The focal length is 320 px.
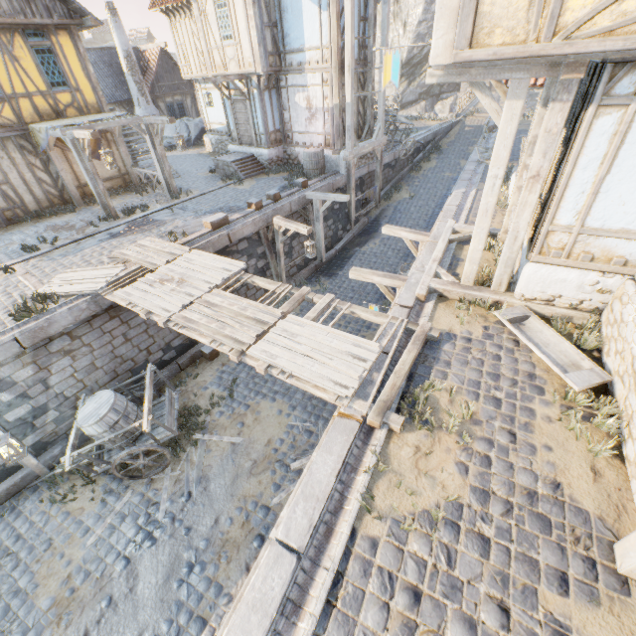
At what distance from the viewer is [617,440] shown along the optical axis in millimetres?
4180

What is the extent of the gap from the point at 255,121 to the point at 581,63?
1450cm

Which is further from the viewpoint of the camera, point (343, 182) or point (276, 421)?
point (343, 182)

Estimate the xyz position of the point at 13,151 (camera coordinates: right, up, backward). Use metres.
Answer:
(-11.46, 6.26, -11.97)

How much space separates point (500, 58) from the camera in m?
4.08

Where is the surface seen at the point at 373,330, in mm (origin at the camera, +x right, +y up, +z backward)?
(1932, -435, -11141)

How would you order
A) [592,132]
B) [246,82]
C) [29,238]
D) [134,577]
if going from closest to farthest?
[592,132], [134,577], [29,238], [246,82]

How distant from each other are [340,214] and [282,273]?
503 centimetres

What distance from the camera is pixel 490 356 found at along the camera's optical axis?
5.48m

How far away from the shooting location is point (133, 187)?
49.0ft

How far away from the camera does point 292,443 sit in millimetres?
8023

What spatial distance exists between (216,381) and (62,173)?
11.2 meters

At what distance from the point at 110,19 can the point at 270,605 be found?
31169mm

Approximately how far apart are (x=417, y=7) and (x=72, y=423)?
49.6 metres

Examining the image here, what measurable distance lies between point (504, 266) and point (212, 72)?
16712 millimetres

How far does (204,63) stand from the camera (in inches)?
670

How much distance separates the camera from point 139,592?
5.91m

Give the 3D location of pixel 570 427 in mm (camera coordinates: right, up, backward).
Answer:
(3414, -1482, -4293)

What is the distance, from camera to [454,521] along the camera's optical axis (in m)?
3.60

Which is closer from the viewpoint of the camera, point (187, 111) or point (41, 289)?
point (41, 289)

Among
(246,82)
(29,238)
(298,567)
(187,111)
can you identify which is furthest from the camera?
(187,111)

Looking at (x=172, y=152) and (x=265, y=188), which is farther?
(x=172, y=152)

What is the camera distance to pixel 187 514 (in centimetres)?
691
